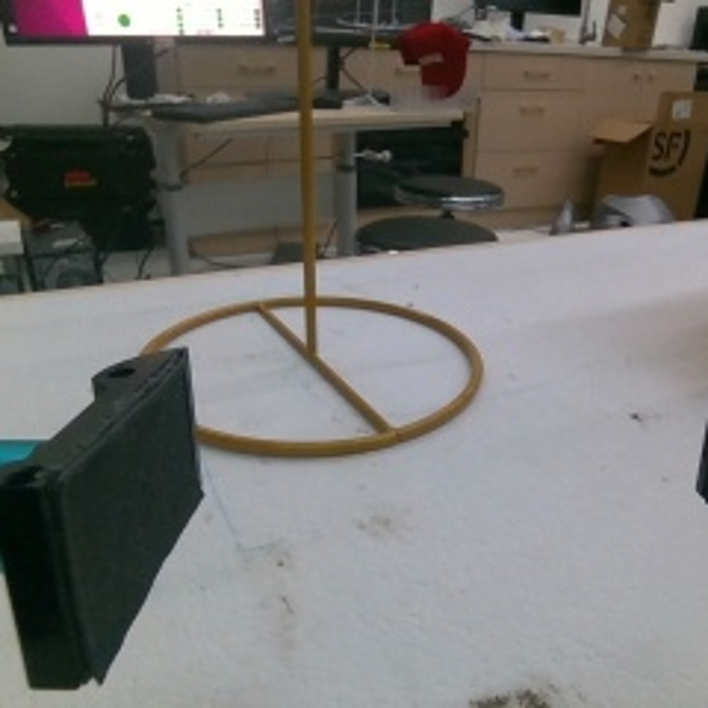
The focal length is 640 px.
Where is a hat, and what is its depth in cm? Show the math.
Position in the image: (432, 45)
Edges: (405, 60), (464, 60)
Span in pixels = 464 - 405 = 59 px
Real span ≈ 16.5 cm
Depth = focal length · real span / span in pixels = 640 · 16.5 / 59 = 179.0 cm
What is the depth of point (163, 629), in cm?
15.8
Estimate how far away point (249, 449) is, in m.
0.229
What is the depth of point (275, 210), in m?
2.010
